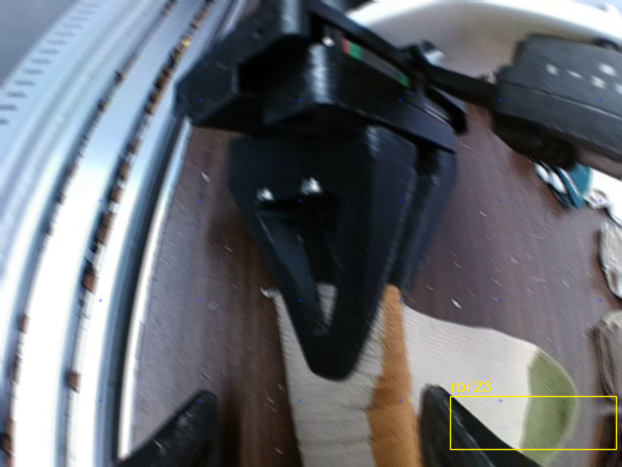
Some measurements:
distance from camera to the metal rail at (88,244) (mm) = 123
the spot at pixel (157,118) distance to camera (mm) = 161
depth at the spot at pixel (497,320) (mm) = 174
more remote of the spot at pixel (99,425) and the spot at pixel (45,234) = spot at pixel (45,234)
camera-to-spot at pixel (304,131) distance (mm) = 78
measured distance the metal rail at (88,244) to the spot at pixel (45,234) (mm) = 25
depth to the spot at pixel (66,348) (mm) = 102
